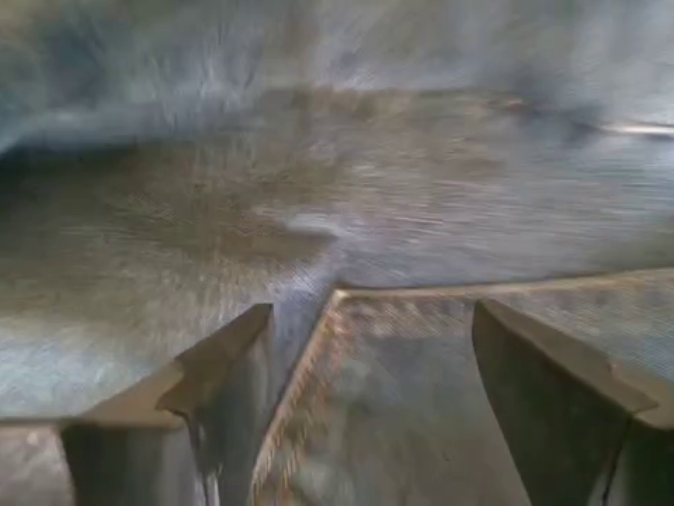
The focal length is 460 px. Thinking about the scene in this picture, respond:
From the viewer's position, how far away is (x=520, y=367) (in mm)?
84

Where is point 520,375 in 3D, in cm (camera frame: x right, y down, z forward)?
(3.4, 2.3, 8.4)

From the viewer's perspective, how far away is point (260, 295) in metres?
0.182

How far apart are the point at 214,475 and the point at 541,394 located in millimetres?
55

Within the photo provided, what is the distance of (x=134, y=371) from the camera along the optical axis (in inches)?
6.56

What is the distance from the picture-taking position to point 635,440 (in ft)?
0.190

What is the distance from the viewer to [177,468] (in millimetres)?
54

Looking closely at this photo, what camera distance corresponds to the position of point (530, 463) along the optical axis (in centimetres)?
8.3

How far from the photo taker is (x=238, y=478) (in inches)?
3.07

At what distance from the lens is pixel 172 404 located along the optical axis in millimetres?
60

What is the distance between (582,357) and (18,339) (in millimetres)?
188

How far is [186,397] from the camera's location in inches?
2.45

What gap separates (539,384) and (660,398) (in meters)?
0.019

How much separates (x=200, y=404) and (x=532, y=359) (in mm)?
56

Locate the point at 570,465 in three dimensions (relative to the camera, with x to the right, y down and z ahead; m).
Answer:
(0.037, 0.033, 0.071)

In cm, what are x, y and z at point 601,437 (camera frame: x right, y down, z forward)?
(3.7, 2.6, 6.4)
